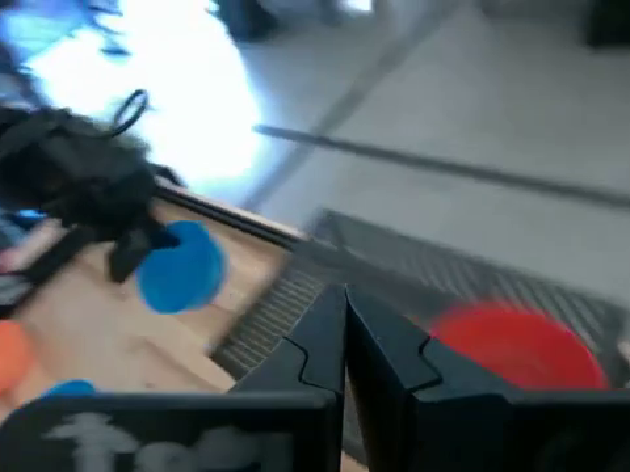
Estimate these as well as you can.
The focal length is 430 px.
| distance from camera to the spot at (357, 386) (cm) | 8.8 |
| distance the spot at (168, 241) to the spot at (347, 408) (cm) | 32.2 |
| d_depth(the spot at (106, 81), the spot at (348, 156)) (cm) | 167.7 |
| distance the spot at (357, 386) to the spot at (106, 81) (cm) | 443.9 |
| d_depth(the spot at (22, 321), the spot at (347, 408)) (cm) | 38.8 |
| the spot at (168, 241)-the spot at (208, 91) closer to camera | spot at (168, 241) |
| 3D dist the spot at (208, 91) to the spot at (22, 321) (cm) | 275.0 |
